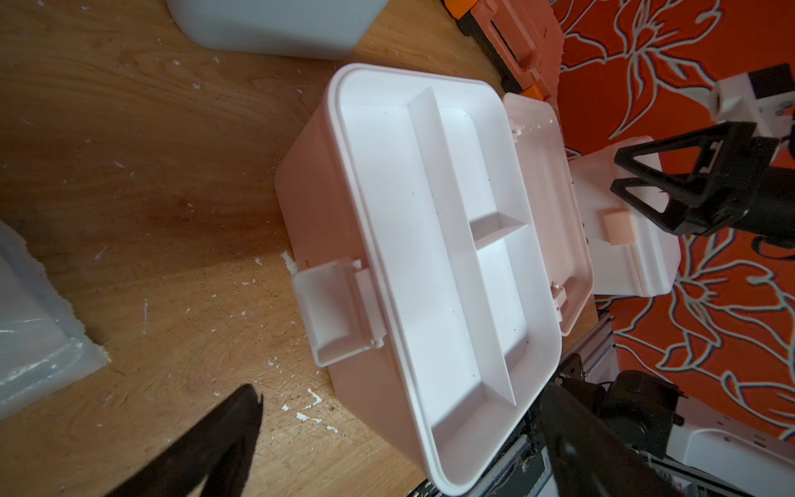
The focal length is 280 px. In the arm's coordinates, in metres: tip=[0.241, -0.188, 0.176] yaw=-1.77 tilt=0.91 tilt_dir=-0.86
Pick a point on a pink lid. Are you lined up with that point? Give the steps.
Pink lid: at (564, 268)
Where the gripper would land if lowered straight down: (276, 344)
Offset right in the picture ≈ 0.313 m
Offset up in the picture ≈ 0.069 m
Picture right, in the arm's axes = (cos(yaw), sin(yaw)) = (cos(-1.77), sin(-1.77)) = (-0.198, -0.980)
Picture up, in the arm's axes = (-sin(yaw), cos(yaw)) = (0.980, -0.198)
Move = offset right × picture right + offset up × picture up = 0.313 × (-0.198, -0.980) + 0.069 × (0.980, -0.198) = (0.006, -0.320) m
Target = tip + move = (0.241, -0.188) + (0.006, -0.320) = (0.247, -0.508) m
Length of the move = √(0.006² + (-0.320)²) = 0.320 m
Lined up (within 0.02 m)? 0.320 ≥ 0.02, so no
